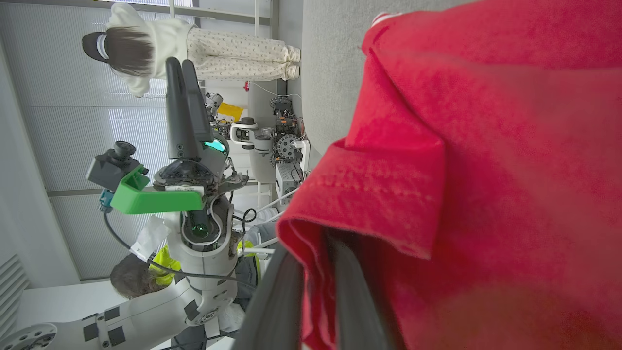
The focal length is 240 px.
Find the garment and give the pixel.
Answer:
(485,145)

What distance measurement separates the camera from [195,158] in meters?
0.228

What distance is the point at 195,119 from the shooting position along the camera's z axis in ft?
0.696

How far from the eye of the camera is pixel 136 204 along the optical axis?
0.200 m

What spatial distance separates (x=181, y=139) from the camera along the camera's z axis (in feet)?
0.684

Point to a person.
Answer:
[203, 44]

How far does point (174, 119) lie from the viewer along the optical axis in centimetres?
20.6

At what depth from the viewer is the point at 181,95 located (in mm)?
201
